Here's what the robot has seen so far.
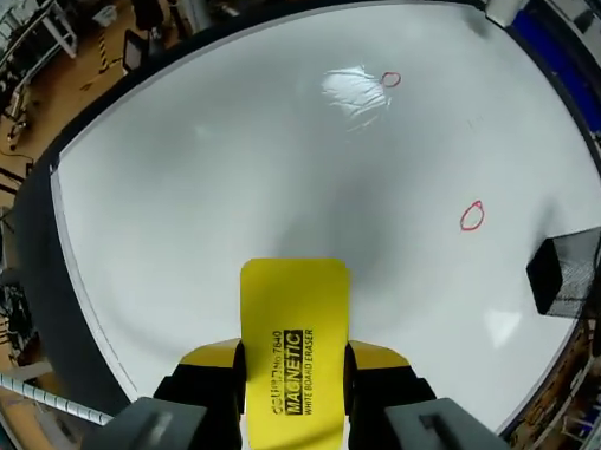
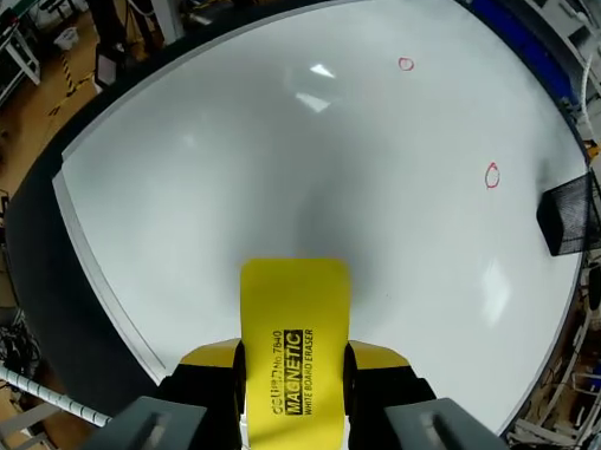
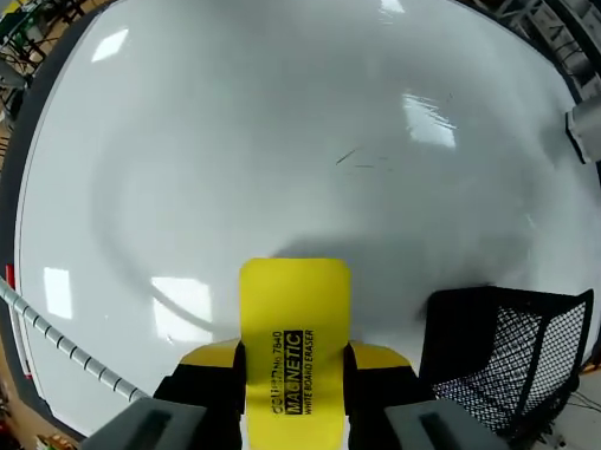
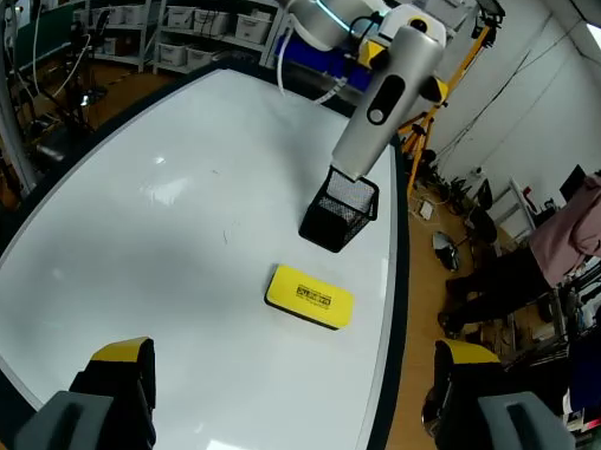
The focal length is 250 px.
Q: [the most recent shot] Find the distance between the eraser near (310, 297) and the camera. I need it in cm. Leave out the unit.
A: 29.9
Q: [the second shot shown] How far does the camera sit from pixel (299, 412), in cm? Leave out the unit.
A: 8.2
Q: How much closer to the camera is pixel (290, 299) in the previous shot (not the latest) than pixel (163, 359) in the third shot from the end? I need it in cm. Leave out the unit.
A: 4.7
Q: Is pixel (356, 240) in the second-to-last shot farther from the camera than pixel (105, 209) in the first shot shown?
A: nope
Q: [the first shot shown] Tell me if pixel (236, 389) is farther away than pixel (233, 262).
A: nope
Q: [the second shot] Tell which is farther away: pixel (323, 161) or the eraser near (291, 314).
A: pixel (323, 161)
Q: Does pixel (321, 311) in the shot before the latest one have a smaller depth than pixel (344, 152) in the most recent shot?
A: yep
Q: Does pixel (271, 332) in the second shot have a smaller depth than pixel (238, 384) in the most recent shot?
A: yep
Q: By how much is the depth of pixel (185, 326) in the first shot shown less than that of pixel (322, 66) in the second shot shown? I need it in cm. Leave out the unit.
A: 4.8
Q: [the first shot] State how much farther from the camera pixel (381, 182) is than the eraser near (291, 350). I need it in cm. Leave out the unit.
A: 10.2
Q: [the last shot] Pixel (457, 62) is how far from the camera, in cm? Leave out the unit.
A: 157.0
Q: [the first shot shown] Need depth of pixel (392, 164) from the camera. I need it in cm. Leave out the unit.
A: 19.7
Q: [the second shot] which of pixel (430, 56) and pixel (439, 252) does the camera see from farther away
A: pixel (430, 56)
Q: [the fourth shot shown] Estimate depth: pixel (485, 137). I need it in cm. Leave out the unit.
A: 200.3
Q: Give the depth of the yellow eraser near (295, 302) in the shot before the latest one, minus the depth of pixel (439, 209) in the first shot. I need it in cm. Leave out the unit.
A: -9.4
